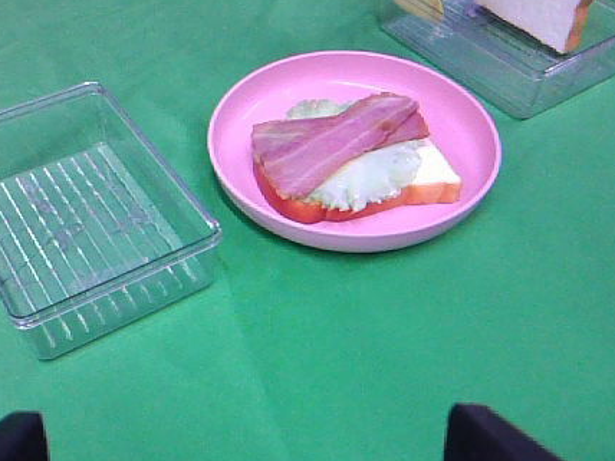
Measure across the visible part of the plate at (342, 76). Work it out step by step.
Real size ~ 20.7 cm
Opposite edges: (209, 151), (500, 151)
Size in the image = 500 - 209 = 291 px
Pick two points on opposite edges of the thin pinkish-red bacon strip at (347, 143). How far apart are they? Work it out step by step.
Real size ~ 12.9 cm
Opposite edges: (256, 166), (425, 124)
Size in the image = sqrt((425 - 256)**2 + (166 - 124)**2) = 174 px
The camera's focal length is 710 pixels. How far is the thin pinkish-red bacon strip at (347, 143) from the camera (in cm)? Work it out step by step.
Depth = focal length * real size / size in the image = 710 * 12.9 / 174 = 52.6 cm
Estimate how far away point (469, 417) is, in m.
0.110
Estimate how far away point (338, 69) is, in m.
0.584
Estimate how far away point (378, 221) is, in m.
0.493
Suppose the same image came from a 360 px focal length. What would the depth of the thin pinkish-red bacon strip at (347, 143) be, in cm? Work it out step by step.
Depth = focal length * real size / size in the image = 360 * 12.9 / 174 = 26.7 cm
